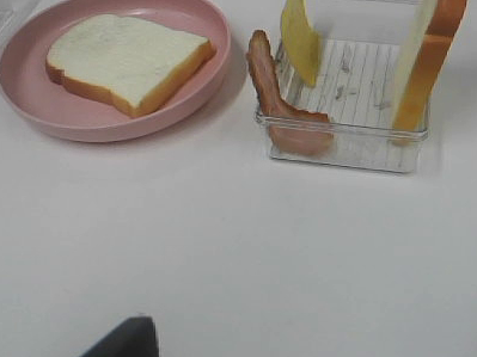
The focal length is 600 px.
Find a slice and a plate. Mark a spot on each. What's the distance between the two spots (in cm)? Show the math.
Slice: pixel (128, 62), depth ≈ 52.8 cm
Plate: pixel (63, 115), depth ≈ 51.5 cm
Offset in the image plane ≈ 7.0 cm
Depth offset = 52.8 - 51.5 = 1.3 cm
Straight-line distance = √(offset in the image plane² + depth offset²) = √(7.0² + 1.3²) = 7.1 cm
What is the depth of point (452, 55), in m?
0.575
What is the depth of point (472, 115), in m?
0.521
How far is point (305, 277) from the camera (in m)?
0.415
